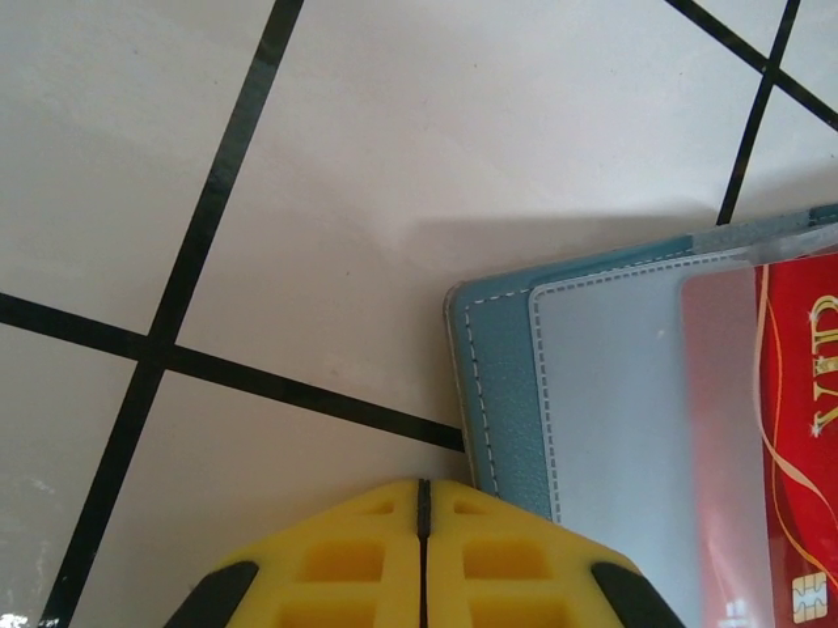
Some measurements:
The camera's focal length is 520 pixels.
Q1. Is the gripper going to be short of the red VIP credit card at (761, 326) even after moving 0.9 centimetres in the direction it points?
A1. yes

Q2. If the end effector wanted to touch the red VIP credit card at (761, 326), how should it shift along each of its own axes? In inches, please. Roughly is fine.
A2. 3 inches to the right, 1 inch up and 1 inch forward

